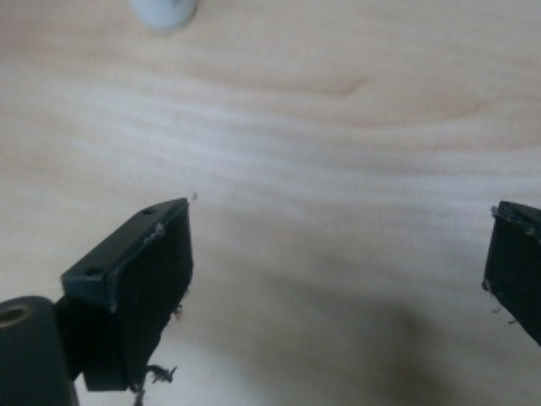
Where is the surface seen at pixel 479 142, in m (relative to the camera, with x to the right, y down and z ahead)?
(0.085, -0.025, 0.143)

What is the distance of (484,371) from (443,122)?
0.313 feet

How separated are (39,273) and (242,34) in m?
0.135

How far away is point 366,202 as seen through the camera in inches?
5.53

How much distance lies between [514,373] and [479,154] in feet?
0.264

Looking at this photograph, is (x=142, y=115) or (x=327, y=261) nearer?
(x=327, y=261)

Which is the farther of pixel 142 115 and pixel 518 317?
pixel 142 115

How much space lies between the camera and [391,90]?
157 mm

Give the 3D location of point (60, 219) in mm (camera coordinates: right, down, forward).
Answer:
(-84, 6, 155)

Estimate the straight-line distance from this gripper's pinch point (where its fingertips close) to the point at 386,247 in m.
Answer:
0.034

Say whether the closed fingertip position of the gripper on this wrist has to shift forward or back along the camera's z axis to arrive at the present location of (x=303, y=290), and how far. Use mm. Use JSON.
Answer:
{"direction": "forward", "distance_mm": 21}

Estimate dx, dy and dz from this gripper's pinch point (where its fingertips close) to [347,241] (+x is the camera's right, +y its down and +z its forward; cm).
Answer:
(1.0, 0.8, 2.5)

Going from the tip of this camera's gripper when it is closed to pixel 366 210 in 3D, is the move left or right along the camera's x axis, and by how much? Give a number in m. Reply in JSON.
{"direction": "right", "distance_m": 0.018}

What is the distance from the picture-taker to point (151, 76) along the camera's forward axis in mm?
176

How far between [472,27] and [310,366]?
0.164 metres

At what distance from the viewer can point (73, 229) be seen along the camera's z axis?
153 millimetres

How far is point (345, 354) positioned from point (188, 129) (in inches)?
4.35

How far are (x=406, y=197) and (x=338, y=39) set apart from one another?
8.3 cm

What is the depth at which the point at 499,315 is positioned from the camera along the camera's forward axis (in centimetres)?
12.0

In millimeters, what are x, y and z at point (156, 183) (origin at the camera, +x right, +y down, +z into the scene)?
(-46, -8, 155)

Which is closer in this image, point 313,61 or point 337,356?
point 337,356

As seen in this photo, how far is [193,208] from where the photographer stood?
14.9 centimetres

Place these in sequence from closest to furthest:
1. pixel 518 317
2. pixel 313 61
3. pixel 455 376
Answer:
pixel 518 317 → pixel 455 376 → pixel 313 61

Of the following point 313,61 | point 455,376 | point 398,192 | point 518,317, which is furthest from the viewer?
point 313,61

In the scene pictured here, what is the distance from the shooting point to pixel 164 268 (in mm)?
84

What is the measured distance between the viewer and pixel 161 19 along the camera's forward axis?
0.185 metres

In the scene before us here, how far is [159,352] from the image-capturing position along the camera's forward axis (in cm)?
13.1
